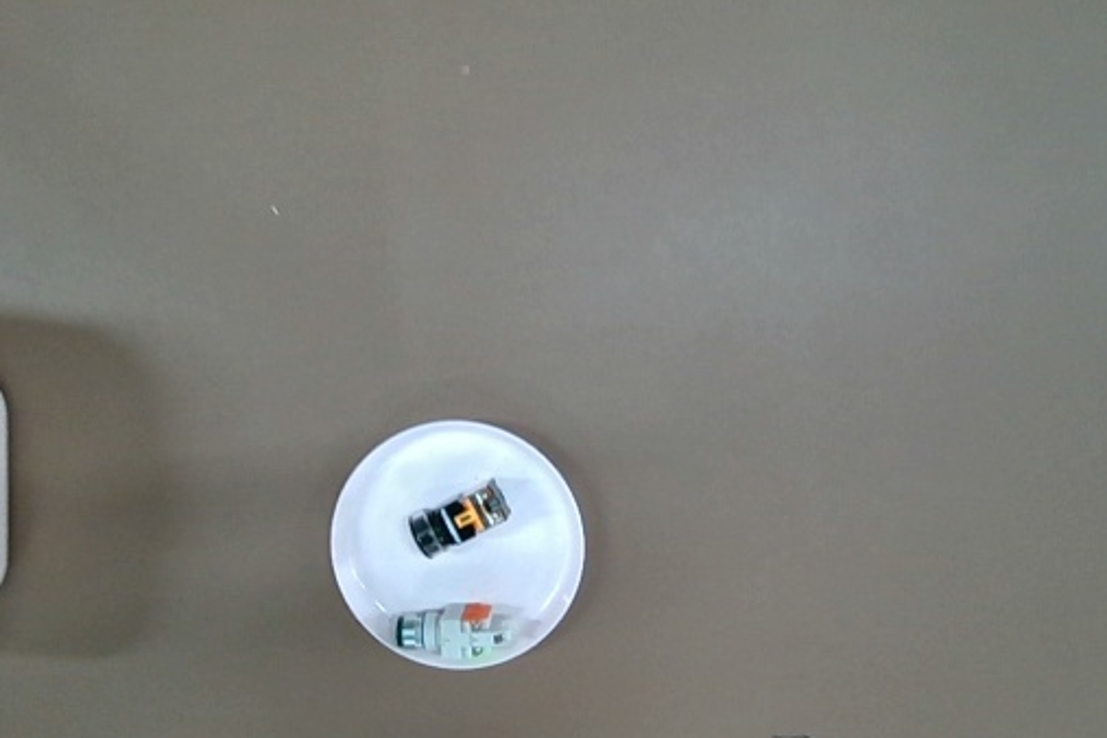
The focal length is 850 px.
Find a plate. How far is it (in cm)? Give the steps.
Location: (520, 566)
Edge pixels: (330, 545), (584, 545)
Apparent size = 584 − 330 = 254 px
Actual size ≈ 18.5 cm
Depth = focal length × actual size ÷ apparent size = 850 × 18.5 ÷ 254 = 61.9 cm
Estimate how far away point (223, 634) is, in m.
0.644
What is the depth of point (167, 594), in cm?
64.1
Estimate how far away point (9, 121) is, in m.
0.598
